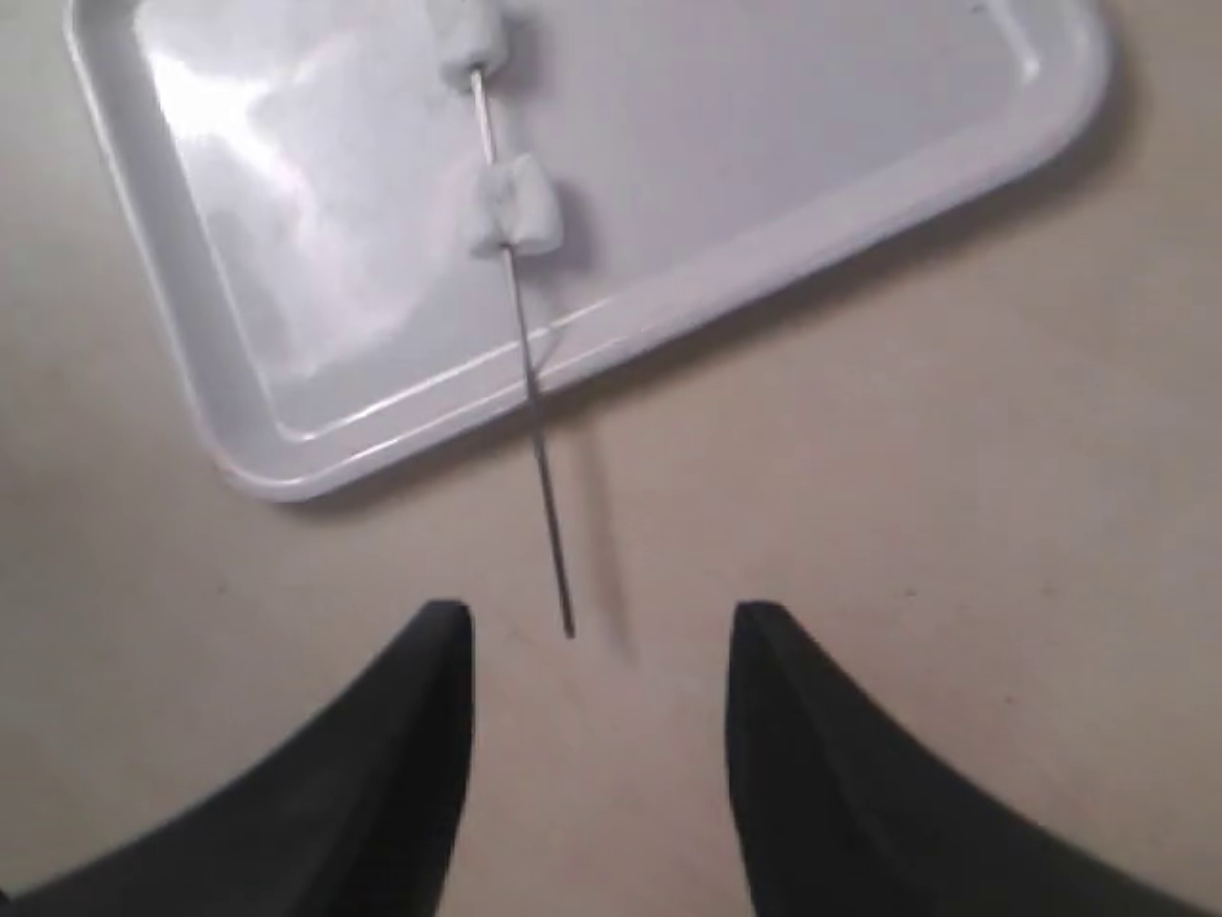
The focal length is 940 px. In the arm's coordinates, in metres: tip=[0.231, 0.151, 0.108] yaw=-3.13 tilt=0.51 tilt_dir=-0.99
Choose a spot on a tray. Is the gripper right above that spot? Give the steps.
Tray: pixel (732, 144)
Going straight down, the gripper lands at: (734, 578)
Error right in the image ≈ -0.003 m
Error up in the image ≈ 0.115 m
Image right, in the arm's axes = (cos(yaw), sin(yaw)) = (cos(-3.13), sin(-3.13)) = (-1.000, -0.012)
Image up, in the arm's axes = (-sin(yaw), cos(yaw)) = (0.012, -1.000)
Move = error right × image right + error up × image up = -0.003 × (-1.000, -0.012) + 0.115 × (0.012, -1.000) = (0.004, -0.115) m
Goal = tip + move = (0.231, 0.151) + (0.004, -0.115) = (0.235, 0.036) m
Length of the move = √(0.004² + (-0.115)²) = 0.115 m
Lined up (within 0.02 m)? 0.115 ≥ 0.02, so no
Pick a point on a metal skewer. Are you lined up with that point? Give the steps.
Metal skewer: pixel (478, 75)
Going straight down, the gripper lands at: (734, 578)
Error right in the image ≈ -0.076 m
Error up in the image ≈ 0.140 m
Image right, in the arm's axes = (cos(yaw), sin(yaw)) = (cos(-3.13), sin(-3.13)) = (-1.000, -0.012)
Image up, in the arm's axes = (-sin(yaw), cos(yaw)) = (0.012, -1.000)
Move = error right × image right + error up × image up = -0.076 × (-1.000, -0.012) + 0.140 × (0.012, -1.000) = (0.078, -0.139) m
Goal = tip + move = (0.231, 0.151) + (0.078, -0.139) = (0.309, 0.012) m
Length of the move = √(0.078² + (-0.139)²) = 0.159 m
Lined up (within 0.02 m)? 0.159 ≥ 0.02, so no
